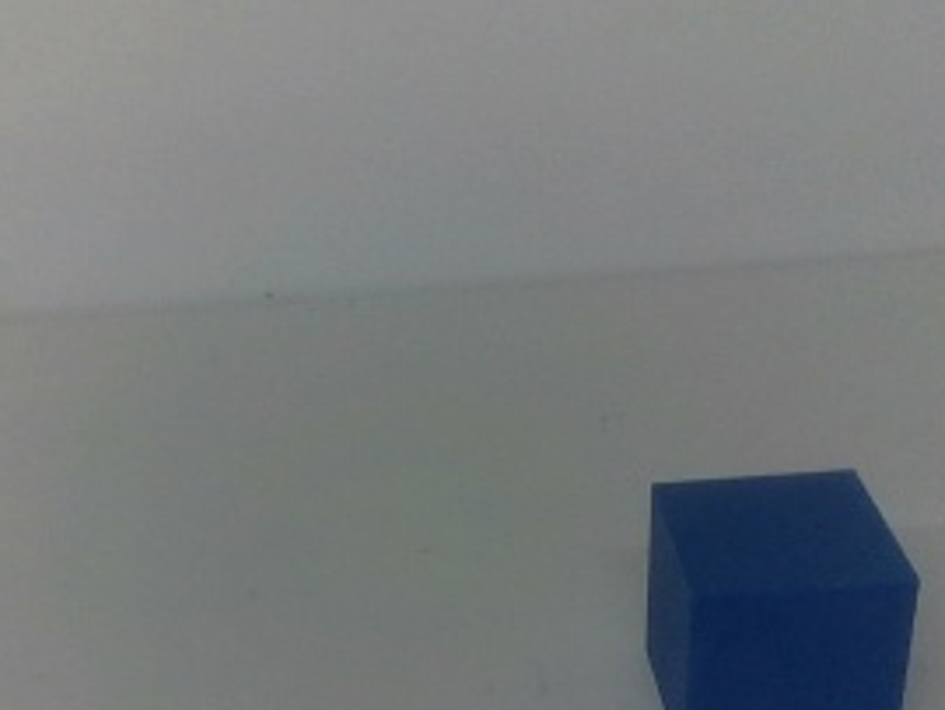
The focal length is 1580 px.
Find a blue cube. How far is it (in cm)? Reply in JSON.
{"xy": [782, 582], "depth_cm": 34.9}
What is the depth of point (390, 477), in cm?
49.4
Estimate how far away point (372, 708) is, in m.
0.397
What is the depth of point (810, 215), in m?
0.610
